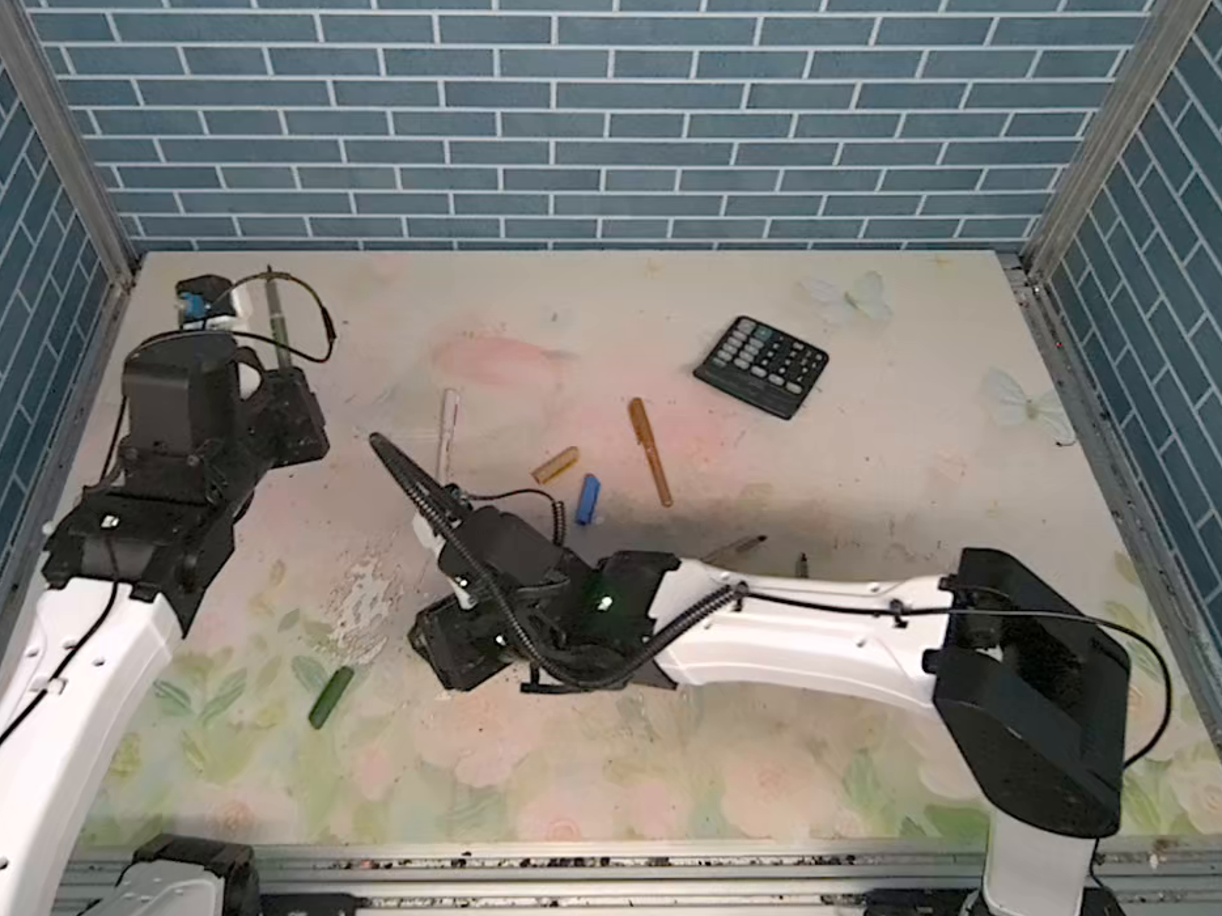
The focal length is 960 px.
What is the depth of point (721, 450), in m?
1.063
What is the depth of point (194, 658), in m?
0.906
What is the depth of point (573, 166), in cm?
116.4
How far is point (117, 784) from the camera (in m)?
0.838
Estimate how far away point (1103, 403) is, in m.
1.158
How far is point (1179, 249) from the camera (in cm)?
100.7
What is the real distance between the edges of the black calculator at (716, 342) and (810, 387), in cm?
11.6
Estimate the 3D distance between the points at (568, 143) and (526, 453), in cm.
36.8
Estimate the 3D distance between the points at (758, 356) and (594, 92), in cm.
35.5
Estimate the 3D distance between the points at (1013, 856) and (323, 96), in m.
0.945
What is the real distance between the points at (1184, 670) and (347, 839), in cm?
79.1
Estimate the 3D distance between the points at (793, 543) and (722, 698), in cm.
18.8
